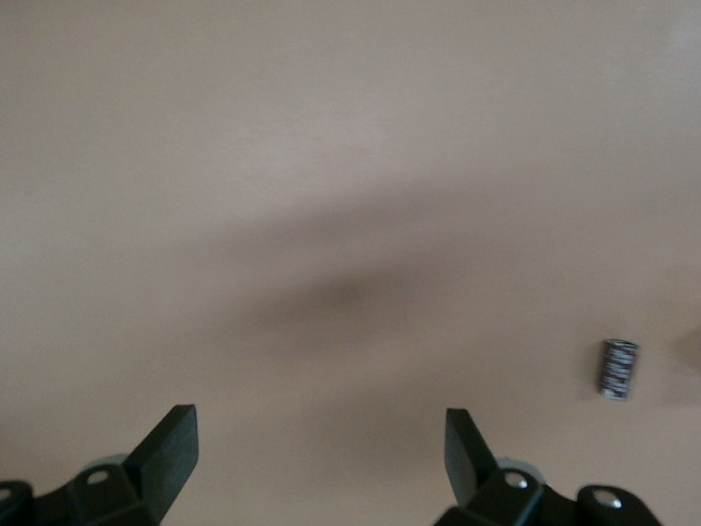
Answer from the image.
Operator: Can you measure the point at [100, 483] to the small dark cylinder near [619, 370] (centimetres)? Roughly is fine. Just the number.
Robot: 49
Operator: Between the point at [16, 293] and the point at [420, 44], what's the distance (centimetres)? Roughly is fine. Just the number.
Robot: 47
Operator: Depth reading at the small dark cylinder near [619, 370] (centimetres)? Roughly is fine. Just the number.
Robot: 45
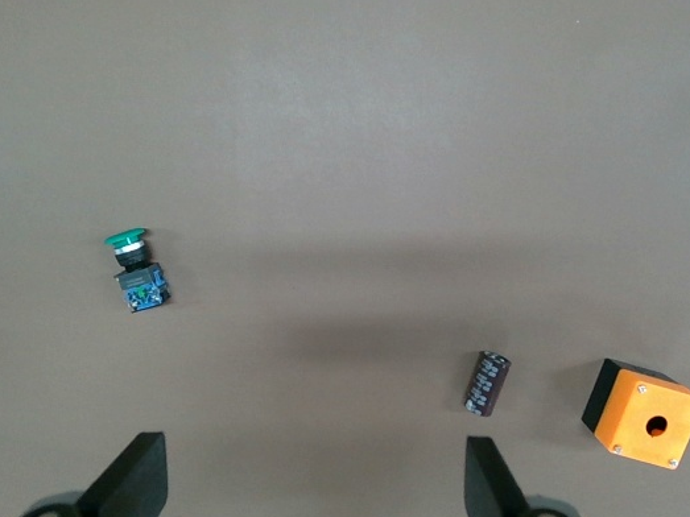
Operator: Can you measure the orange box near [643, 416] to the dark capacitor near [487, 381] (centimetres)? Roughly is fine. Just the number.
Robot: 15
Operator: Between the point at [234, 323] and the point at [416, 85], what's the distance (centimetres)? Roughly is fine. Just the number.
Robot: 30
Operator: Depth reading at the dark capacitor near [487, 381] (centimetres)? Roughly is fine. Just the number.
Robot: 51
